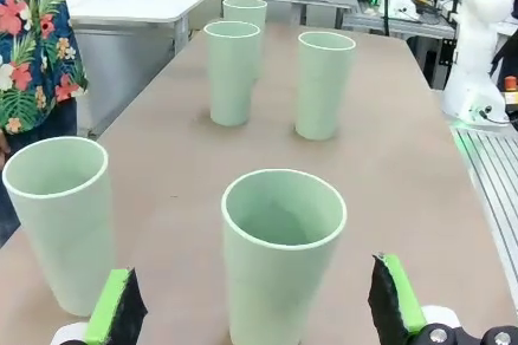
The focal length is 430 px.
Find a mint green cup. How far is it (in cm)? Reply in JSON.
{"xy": [227, 77], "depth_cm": 65.8}
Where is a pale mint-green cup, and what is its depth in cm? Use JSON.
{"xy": [285, 216], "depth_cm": 33.3}
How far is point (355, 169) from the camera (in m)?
0.613
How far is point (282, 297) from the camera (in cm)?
28.3
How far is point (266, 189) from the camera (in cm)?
32.5
